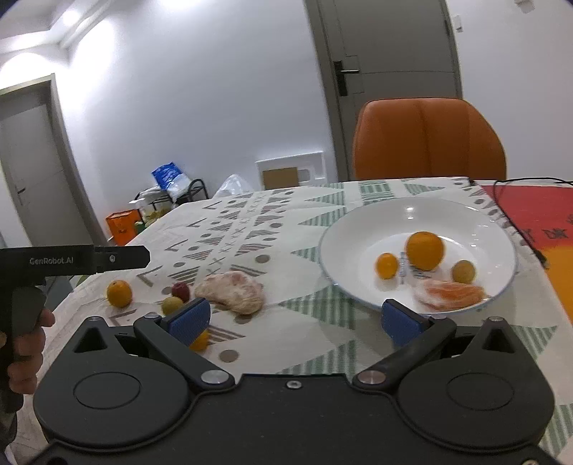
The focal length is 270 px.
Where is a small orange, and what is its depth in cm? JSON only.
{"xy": [386, 264], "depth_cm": 25.0}
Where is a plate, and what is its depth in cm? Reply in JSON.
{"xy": [372, 230], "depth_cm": 31.8}
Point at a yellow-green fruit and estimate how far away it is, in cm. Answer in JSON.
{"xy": [462, 272], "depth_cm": 21.2}
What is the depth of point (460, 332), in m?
0.075
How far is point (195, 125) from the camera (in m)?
1.741
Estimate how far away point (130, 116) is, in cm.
177.2
